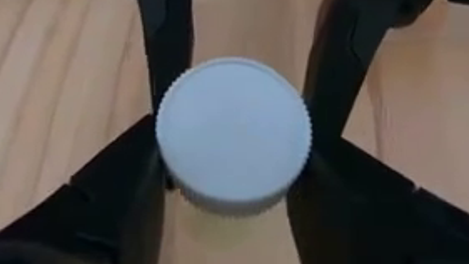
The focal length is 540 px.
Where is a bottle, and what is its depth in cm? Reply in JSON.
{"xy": [229, 136], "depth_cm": 8.8}
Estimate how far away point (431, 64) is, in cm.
35.0
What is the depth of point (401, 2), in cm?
14.0
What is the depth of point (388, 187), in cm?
7.4
